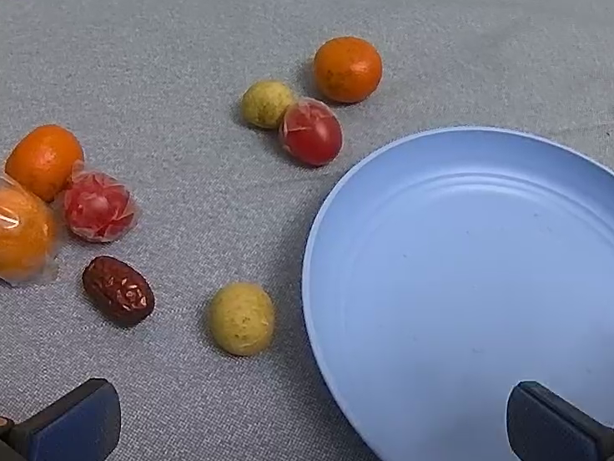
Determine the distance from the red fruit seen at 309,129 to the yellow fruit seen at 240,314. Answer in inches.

4.3 in

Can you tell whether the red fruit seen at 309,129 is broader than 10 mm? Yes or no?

Yes

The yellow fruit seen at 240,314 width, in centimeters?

2.6 cm

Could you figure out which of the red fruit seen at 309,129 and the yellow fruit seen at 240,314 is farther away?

The red fruit

